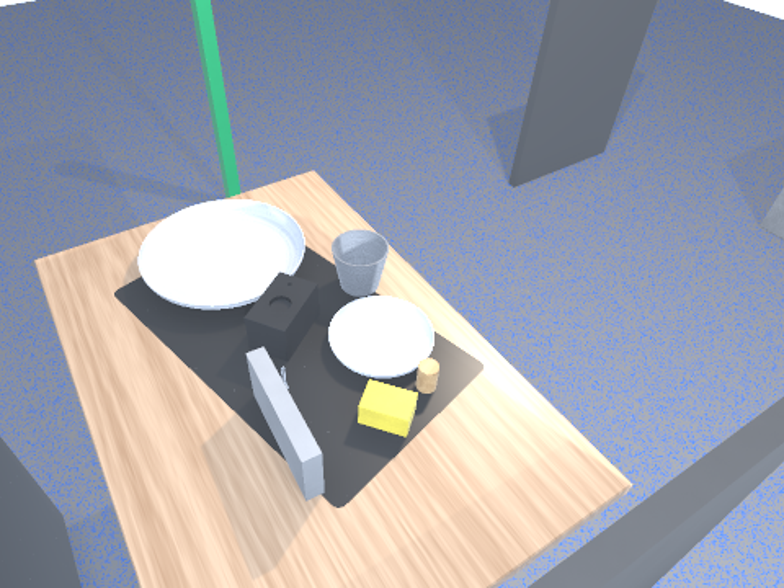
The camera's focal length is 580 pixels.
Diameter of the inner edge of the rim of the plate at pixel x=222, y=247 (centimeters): 27 cm
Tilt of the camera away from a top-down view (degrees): 45°
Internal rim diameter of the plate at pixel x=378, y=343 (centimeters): 15 cm
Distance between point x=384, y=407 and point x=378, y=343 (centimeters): 14 cm
